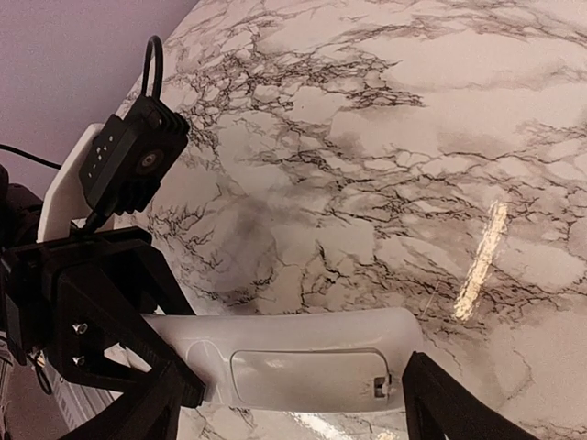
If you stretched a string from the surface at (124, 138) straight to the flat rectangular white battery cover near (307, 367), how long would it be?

11.3cm.

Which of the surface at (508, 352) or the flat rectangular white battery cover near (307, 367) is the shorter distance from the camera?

The flat rectangular white battery cover near (307, 367).

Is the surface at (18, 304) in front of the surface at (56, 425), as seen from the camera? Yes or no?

Yes.

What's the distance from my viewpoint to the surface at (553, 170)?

15.2cm.

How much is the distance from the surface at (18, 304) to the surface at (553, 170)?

30.3cm.

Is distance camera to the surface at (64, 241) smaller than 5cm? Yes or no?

No.

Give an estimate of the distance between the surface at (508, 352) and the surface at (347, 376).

10.9cm.

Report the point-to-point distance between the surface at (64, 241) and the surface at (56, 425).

42.2cm.

